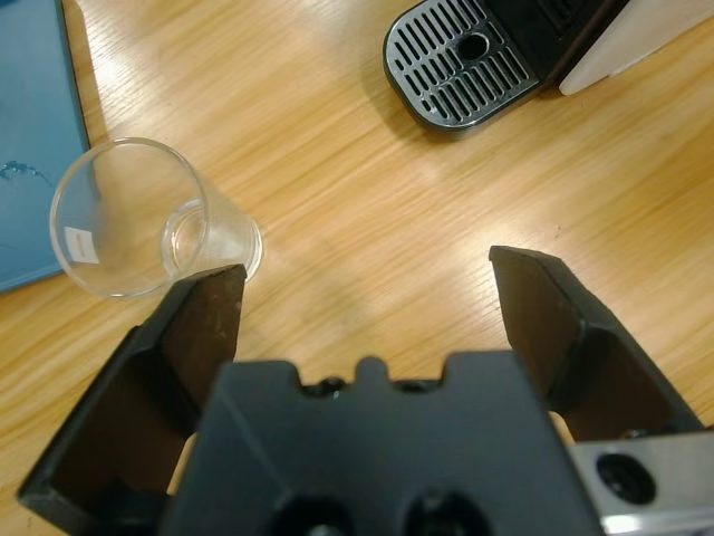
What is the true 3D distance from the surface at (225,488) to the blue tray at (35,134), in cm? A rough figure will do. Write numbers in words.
thirty-two centimetres
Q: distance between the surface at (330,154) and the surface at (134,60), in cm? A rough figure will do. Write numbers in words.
sixteen centimetres
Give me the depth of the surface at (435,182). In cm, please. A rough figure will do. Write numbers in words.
twenty-three centimetres
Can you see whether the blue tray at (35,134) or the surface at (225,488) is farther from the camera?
the blue tray at (35,134)
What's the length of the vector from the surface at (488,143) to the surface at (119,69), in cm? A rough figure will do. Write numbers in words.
twenty-seven centimetres
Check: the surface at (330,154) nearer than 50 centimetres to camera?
yes
